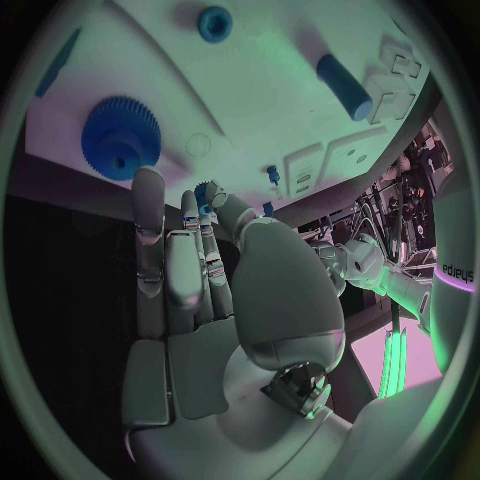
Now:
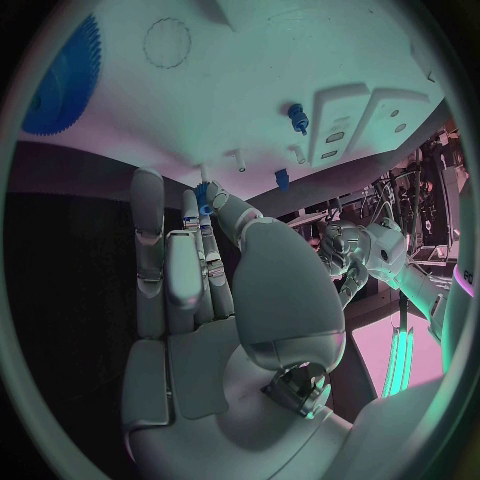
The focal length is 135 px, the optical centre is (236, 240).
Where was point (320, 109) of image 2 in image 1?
[288, 166]
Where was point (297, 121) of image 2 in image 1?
[272, 178]
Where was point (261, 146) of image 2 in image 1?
[250, 190]
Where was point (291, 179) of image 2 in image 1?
[275, 208]
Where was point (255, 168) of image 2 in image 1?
[247, 203]
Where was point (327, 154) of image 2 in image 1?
[301, 189]
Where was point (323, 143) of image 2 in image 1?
[295, 184]
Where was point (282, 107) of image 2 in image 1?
[262, 169]
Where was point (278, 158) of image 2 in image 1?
[264, 195]
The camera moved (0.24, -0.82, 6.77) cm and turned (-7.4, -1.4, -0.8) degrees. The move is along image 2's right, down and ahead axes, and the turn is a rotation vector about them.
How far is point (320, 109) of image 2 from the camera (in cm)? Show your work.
In image 1: (288, 166)
Lens distortion: too large to triangulate
Depth ~ 8.0 cm
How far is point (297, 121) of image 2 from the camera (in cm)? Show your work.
In image 1: (272, 178)
Lens distortion: too large to triangulate
Depth ~ 8.6 cm
